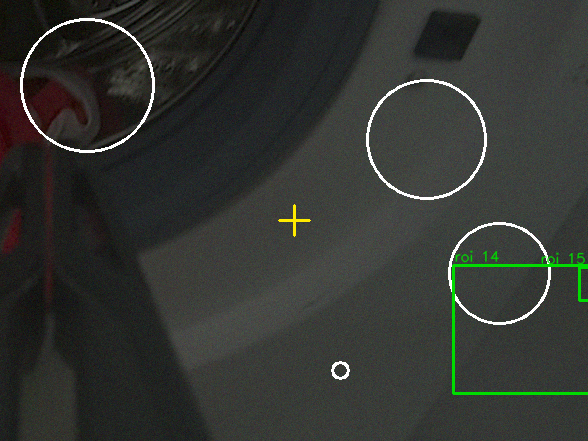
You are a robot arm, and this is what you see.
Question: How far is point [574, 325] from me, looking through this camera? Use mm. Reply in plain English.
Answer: Somewhere near 1028 millimetres.

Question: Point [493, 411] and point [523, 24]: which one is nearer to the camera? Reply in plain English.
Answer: Point [523, 24] is nearer.

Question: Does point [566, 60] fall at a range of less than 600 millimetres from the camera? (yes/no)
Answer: Yes

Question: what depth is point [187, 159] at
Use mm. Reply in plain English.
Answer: About 359 millimetres.

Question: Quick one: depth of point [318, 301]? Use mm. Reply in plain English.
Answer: The depth is 405 millimetres.

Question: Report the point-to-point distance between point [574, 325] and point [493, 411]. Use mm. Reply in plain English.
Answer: Around 222 millimetres, point to point.

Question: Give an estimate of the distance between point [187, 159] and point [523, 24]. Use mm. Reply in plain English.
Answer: 159 millimetres or so.

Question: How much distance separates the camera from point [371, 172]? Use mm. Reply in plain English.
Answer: I'd say 376 millimetres.

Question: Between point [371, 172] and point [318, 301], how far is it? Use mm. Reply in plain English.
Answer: About 78 millimetres apart.

